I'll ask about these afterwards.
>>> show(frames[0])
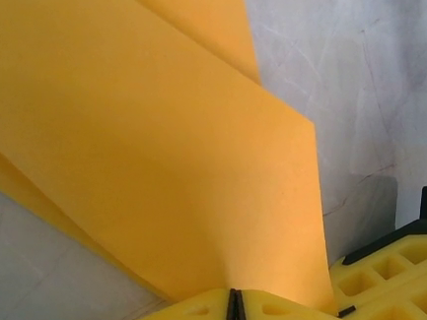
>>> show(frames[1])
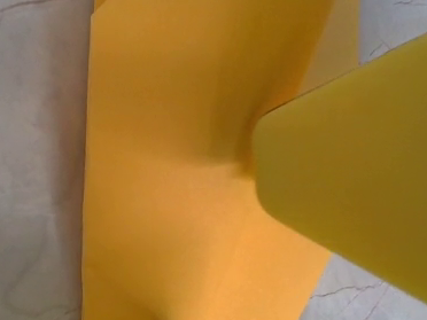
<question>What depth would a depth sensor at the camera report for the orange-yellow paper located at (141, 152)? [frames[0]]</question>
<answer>7.8 cm.</answer>
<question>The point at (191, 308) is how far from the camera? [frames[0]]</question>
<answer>7.8 cm.</answer>
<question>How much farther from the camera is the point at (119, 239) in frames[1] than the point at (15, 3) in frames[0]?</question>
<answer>2.2 cm.</answer>
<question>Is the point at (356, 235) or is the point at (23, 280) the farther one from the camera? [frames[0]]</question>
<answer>The point at (356, 235).</answer>
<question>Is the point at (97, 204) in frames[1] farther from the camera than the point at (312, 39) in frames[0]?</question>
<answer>Nope.</answer>
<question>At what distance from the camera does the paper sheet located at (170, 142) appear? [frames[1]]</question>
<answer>9.0 cm.</answer>
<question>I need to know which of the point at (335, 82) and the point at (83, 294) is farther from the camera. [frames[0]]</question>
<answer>The point at (335, 82).</answer>
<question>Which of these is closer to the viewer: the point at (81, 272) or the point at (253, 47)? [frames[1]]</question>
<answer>The point at (81, 272).</answer>
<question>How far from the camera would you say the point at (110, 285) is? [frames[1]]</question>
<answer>8.4 cm.</answer>
